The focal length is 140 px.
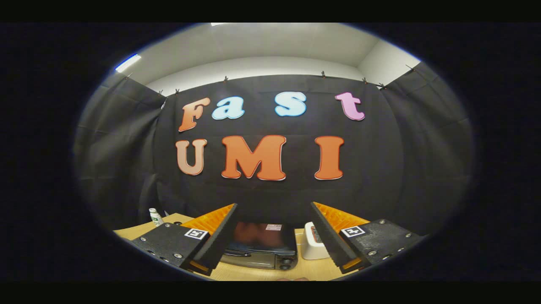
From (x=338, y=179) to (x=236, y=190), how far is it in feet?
1.901

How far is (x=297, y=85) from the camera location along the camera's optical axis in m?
0.782

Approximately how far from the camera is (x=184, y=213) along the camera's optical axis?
2.558 ft

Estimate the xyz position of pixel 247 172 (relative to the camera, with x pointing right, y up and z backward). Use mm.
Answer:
(-147, -97, -747)

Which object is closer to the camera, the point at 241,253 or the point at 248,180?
the point at 241,253

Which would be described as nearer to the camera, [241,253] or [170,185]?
[241,253]

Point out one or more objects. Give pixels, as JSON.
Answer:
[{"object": "shut toaster oven", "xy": [261, 246]}]

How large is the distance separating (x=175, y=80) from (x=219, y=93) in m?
1.559

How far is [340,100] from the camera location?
746mm

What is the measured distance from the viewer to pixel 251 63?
1.435 metres

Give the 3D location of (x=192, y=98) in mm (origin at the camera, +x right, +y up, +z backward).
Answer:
(-638, 528, -839)

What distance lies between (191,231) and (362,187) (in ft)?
2.840

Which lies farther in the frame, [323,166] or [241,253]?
[323,166]

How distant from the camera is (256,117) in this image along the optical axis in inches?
30.52

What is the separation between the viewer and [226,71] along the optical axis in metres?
1.411

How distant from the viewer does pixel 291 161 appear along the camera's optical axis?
0.734 meters

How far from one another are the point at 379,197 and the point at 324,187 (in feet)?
1.389

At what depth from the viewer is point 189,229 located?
0.069 meters
